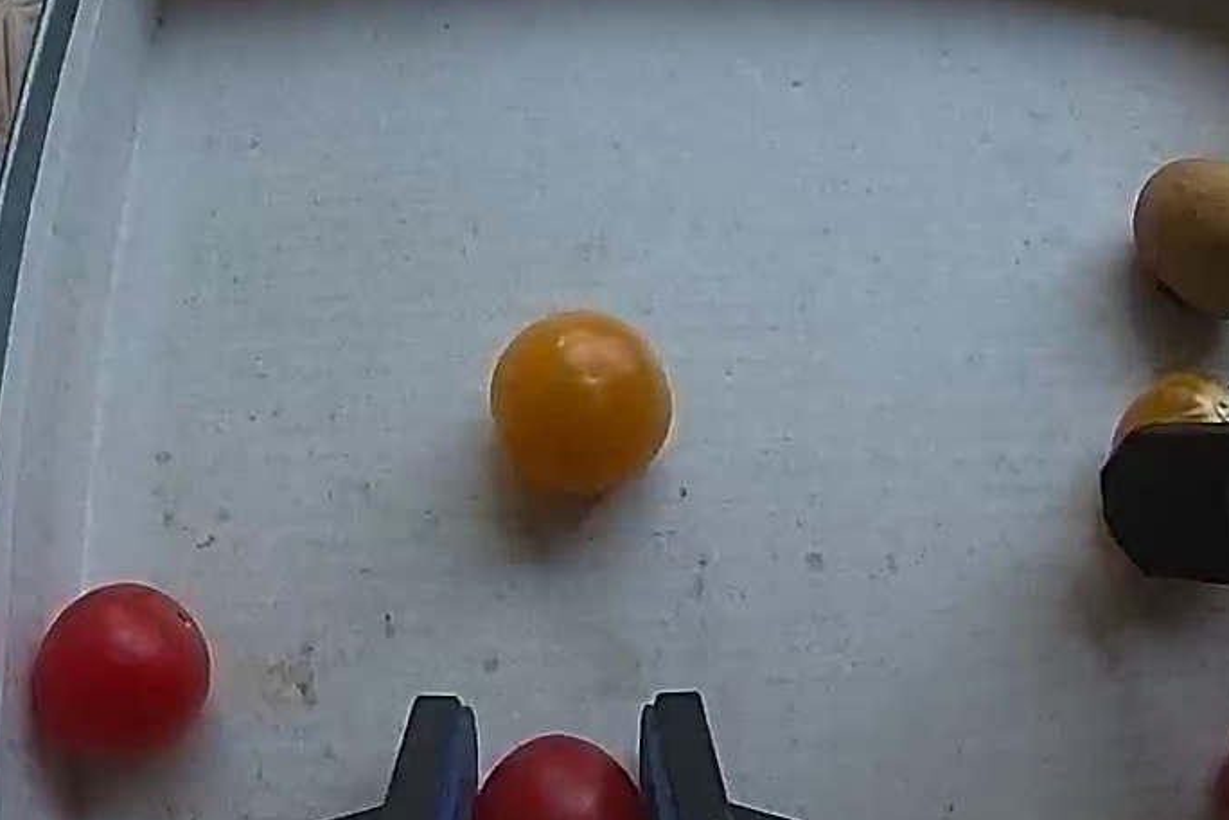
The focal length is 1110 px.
Input: Pulling a string tight with the yellow tomato at 583,403 as the anchor and the brown longan as the far end, which way does it stretch in the image, left or right?
Output: Right.
Input: If the brown longan got shoved away from the yellow tomato at 583,403, would it move to the right from the camera's view?
Output: Yes.
